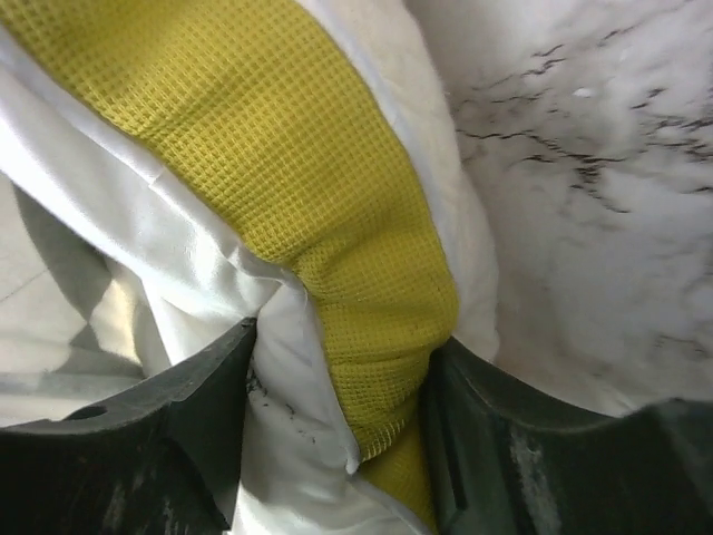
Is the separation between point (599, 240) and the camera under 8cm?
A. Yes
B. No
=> B
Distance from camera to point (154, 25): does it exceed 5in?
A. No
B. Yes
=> A
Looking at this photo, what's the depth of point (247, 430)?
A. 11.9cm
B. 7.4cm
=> A
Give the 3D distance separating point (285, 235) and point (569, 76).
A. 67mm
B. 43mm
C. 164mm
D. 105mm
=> A
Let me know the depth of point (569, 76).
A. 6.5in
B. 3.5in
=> B
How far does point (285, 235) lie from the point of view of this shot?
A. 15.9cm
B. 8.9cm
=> B
